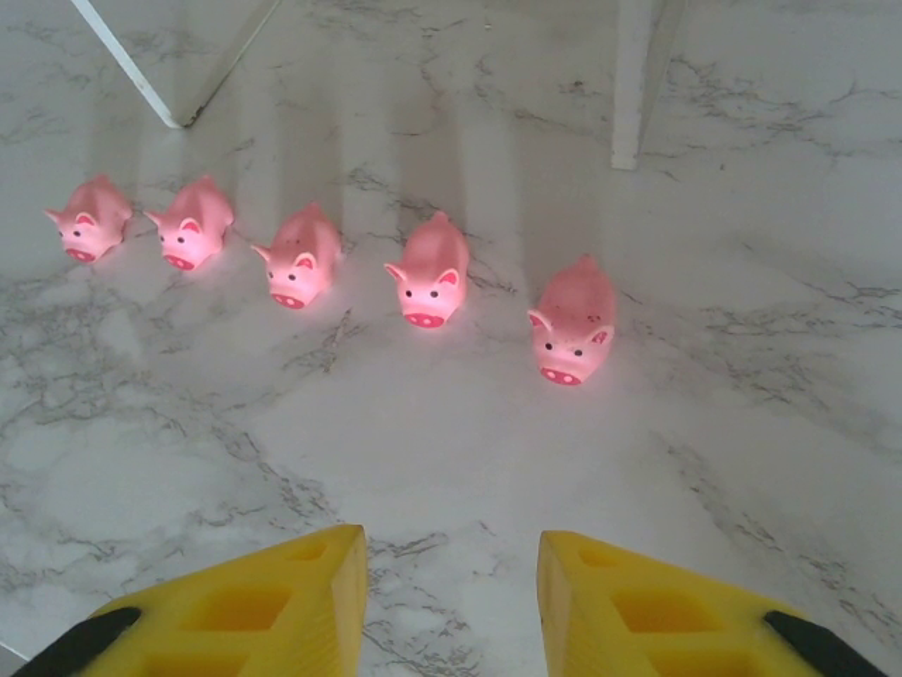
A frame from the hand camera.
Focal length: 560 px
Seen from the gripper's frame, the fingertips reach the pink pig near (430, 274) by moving 0 inches to the left, 0 inches up and 6 inches forward.
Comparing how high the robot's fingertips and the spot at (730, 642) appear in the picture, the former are higher.
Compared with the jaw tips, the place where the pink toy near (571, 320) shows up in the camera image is higher.
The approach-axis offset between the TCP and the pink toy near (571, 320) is 5 inches.
